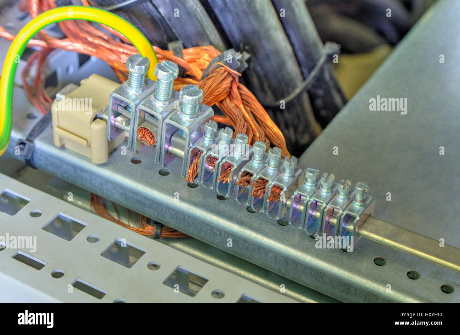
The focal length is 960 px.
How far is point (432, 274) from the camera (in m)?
0.378
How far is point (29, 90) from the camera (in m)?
0.456
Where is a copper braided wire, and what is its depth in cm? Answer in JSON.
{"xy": [140, 222], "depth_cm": 43.2}
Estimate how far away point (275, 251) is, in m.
0.388
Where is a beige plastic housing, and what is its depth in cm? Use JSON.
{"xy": [83, 120], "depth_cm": 40.5}
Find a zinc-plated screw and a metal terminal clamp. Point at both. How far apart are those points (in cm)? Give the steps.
Zinc-plated screw: at (165, 79), depth ≈ 38.2 cm
Metal terminal clamp: at (159, 105), depth ≈ 38.7 cm
Offset across the image ≈ 1.0 cm
Depth offset = 38.7 - 38.2 = 0.5 cm
Total distance = √(offset across the image² + depth offset²) = √(1.0² + 0.5²) = 1.1 cm
